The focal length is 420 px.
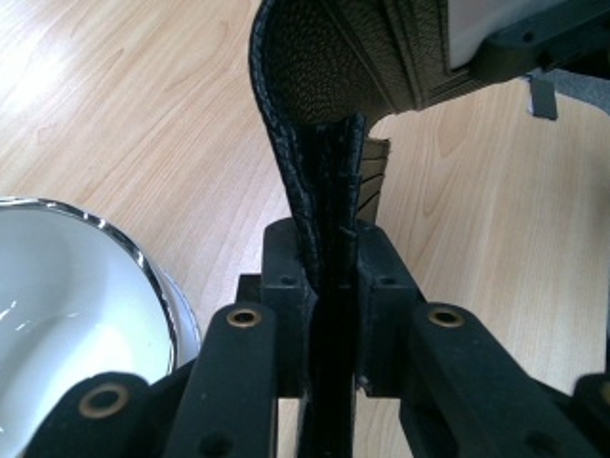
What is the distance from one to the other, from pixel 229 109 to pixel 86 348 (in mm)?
203

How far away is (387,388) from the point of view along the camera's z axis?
0.08 meters

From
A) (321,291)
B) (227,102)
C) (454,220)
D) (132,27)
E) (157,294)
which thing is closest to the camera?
(321,291)

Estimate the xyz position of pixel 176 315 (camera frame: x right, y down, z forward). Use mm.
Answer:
(-57, 38, 179)

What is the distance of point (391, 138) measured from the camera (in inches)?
13.16

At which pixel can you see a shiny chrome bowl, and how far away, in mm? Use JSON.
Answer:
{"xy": [18, 323], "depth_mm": 204}

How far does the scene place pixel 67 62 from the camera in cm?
32.8

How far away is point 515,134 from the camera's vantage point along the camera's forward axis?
1.152 feet

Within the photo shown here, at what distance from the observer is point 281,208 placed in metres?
0.29

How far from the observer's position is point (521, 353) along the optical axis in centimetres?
26.7

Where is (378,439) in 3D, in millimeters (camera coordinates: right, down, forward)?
(41, 118, 233)

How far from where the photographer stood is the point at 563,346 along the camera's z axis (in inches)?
10.72

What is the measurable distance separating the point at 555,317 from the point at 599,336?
29mm

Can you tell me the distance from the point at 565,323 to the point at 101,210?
316mm

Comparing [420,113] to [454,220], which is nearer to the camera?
[454,220]

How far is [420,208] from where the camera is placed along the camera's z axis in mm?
307

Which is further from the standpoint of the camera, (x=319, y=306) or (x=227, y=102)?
(x=227, y=102)

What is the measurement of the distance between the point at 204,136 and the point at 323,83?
0.24m
